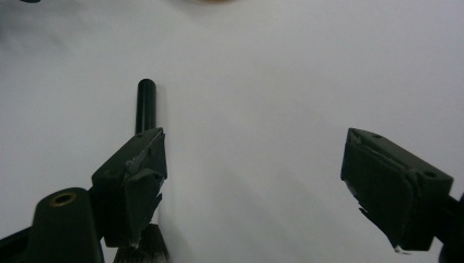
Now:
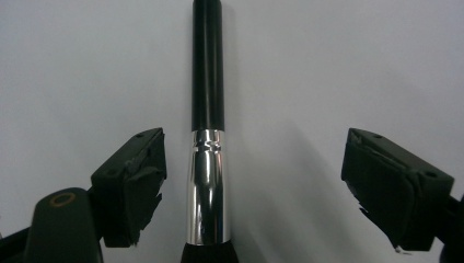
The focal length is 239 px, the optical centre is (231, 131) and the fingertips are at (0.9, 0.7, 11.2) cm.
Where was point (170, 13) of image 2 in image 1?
[124, 94]
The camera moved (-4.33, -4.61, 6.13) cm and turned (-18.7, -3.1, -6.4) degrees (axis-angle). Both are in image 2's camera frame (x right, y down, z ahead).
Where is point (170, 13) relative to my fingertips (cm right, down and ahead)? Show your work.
Same point in image 1: (124, 94)
Lens distortion: small
Corrected for the turn = (124, 94) rotated by (18.7, 3.1, 6.4) degrees = (137, -4)
Parallax in x = 137 - 170 = -33 px
Pixels from centre = 137 - 231 = -94 px
Depth = (focal length * move right - pixels from centre * move ahead) / parallax = (239 * (-4.33) - (-94) * 6.13) / (-33) = (-1034.87 - (-576.22)) / (-33) = -458.65 / (-33) = 13.9 cm
Right of the camera = (x - centre x) * depth / focal length = (170 - 231) * 13.9 / 239 = -3.5 cm
Down from the camera = (y - centre y) * depth / focal length = (13 - 131) * 13.9 / 239 = -6.9 cm
Offset = (right, down, depth) - fingertips = (-3.5, -6.9, 13.9) - (0.9, 0.7, 11.2) = (-4.4, -7.6, 2.7) cm
If I closed now, would that point be between the fingertips? no
